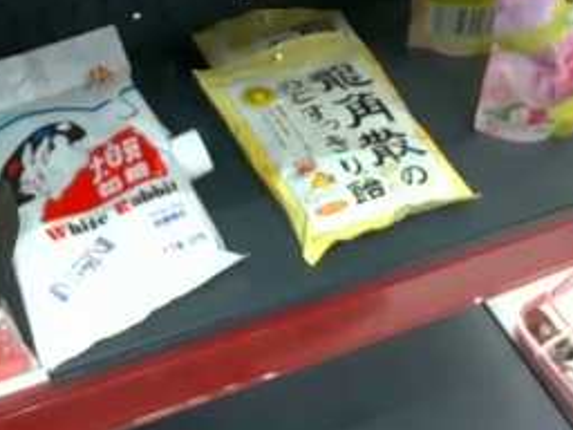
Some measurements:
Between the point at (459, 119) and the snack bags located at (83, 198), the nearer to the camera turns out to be the snack bags located at (83, 198).
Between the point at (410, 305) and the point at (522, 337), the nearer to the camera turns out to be the point at (410, 305).
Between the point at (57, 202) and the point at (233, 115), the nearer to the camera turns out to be the point at (57, 202).
